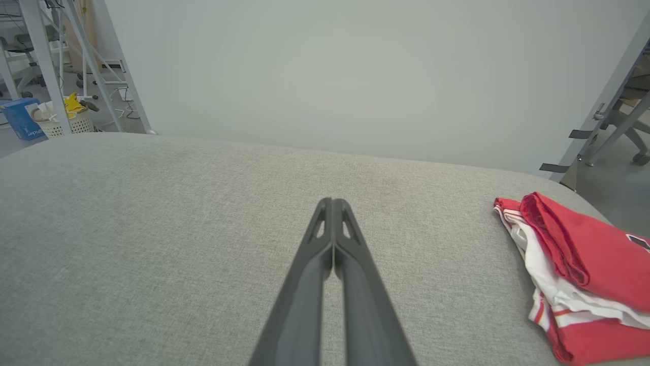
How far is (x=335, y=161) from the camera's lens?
433 mm

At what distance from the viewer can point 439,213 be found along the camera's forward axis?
319 mm

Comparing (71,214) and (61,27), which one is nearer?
(71,214)

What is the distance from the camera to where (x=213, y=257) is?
251 millimetres

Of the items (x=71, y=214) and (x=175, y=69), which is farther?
(x=175, y=69)

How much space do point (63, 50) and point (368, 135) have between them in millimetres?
3016

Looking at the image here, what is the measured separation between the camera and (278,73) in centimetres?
61.3

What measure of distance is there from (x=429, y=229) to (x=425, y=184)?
105 millimetres

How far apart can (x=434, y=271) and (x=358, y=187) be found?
6.01 inches

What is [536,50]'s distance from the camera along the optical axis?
18.75 inches

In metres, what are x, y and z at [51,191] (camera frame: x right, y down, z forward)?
(-0.383, 0.015, 0.335)

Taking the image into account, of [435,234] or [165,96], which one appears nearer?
[435,234]

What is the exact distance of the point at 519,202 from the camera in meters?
0.35

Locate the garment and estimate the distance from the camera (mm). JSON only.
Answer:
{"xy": [579, 265], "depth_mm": 211}

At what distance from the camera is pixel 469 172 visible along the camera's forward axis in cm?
42.7

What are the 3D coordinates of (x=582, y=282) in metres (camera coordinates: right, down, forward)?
(0.220, 0.086, 0.201)

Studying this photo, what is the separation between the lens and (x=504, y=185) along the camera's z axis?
39.0 centimetres

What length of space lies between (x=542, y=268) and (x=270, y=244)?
27.1 cm
